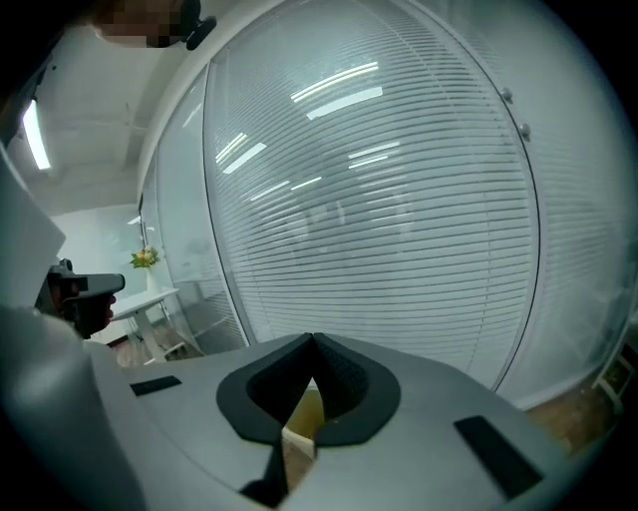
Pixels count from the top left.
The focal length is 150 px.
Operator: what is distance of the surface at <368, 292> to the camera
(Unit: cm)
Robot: about 36.2 cm
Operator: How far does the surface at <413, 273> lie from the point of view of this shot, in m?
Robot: about 0.305 m
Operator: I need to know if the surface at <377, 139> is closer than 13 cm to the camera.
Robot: no
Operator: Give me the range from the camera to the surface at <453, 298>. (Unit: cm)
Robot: about 27.3 cm
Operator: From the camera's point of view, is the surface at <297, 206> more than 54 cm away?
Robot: no
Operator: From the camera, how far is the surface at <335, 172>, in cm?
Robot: about 32.5 cm
